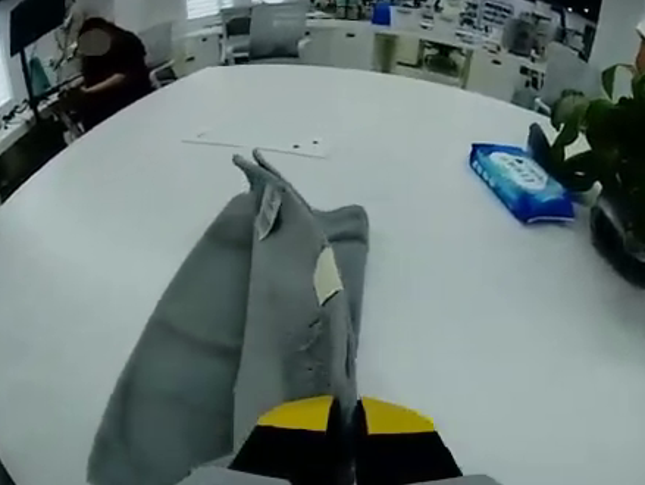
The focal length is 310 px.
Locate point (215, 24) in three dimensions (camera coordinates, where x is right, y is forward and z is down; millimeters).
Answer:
(-1853, 4038, -3658)

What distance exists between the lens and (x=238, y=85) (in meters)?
0.780

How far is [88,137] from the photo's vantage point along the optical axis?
2.067 feet

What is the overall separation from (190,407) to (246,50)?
2.531 metres

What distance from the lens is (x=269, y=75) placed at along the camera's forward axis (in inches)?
33.55

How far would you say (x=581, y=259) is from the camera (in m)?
0.304

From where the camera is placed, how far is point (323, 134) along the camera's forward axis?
0.520 meters

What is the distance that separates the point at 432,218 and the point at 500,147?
0.228 m

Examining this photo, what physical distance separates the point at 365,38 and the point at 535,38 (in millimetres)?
1772

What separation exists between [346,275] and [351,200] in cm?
12.5

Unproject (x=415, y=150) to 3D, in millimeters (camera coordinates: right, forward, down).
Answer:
(151, 481, -153)

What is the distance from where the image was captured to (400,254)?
0.313 meters

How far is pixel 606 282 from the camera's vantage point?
0.900 feet

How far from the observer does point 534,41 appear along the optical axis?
204.1 cm

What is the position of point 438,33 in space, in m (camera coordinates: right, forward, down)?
(1.066, 2.336, -2.034)

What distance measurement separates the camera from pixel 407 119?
0.582m

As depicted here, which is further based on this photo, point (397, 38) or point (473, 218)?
point (397, 38)

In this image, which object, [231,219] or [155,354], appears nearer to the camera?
[155,354]

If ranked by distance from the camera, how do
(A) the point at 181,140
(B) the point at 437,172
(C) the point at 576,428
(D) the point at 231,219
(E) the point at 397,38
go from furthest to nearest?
(E) the point at 397,38 → (A) the point at 181,140 → (B) the point at 437,172 → (D) the point at 231,219 → (C) the point at 576,428

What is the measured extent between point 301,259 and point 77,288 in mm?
289

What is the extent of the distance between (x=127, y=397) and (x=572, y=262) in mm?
504

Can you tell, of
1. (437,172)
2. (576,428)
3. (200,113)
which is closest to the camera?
(576,428)

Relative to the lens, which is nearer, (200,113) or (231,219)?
(231,219)
